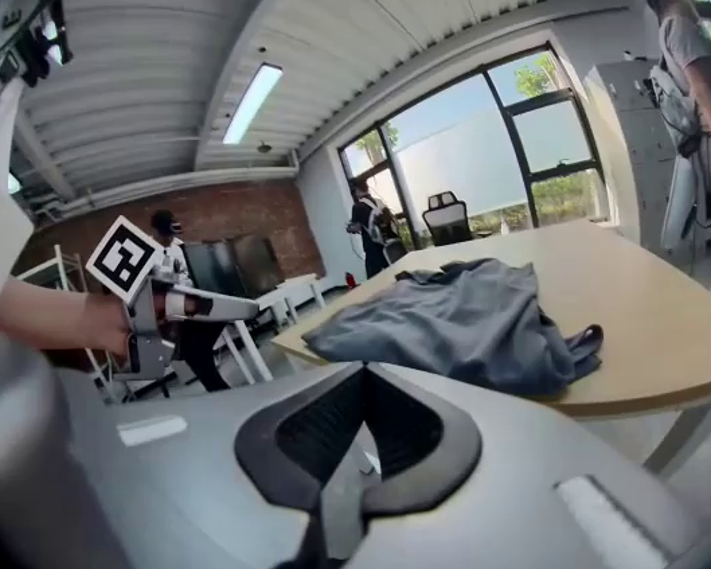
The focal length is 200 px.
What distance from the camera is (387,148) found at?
248.4 centimetres

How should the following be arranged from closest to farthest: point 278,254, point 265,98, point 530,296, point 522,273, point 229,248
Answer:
1. point 530,296
2. point 522,273
3. point 229,248
4. point 265,98
5. point 278,254

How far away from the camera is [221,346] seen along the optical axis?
102.13 inches

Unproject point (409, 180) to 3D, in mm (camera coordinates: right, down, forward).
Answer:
(754, -1464, 2569)

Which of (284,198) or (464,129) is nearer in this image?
(464,129)

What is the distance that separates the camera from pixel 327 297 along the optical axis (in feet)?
12.120

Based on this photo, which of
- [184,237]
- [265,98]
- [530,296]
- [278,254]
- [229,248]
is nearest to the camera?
[530,296]

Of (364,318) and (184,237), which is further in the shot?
(184,237)

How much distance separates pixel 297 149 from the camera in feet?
10.173

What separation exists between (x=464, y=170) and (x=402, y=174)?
2.888 feet

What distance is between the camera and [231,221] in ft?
9.144

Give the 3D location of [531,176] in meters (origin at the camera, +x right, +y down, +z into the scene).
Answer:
(1.930, -1.147, 1.559)

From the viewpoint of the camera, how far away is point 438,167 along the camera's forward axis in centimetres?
223.5

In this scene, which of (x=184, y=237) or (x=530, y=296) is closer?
(x=530, y=296)

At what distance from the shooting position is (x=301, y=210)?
365.3 centimetres

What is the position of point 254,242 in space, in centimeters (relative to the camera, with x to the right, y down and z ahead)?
(-76.0, -30.0, 142.1)

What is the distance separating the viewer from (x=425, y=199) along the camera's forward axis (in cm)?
253.6

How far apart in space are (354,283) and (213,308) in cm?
278.4

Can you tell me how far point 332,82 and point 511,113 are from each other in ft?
6.854

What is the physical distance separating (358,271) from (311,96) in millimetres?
2655

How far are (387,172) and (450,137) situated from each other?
3.375 feet

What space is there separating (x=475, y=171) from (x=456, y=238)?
3.144 feet

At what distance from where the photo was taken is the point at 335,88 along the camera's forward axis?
5.885 ft
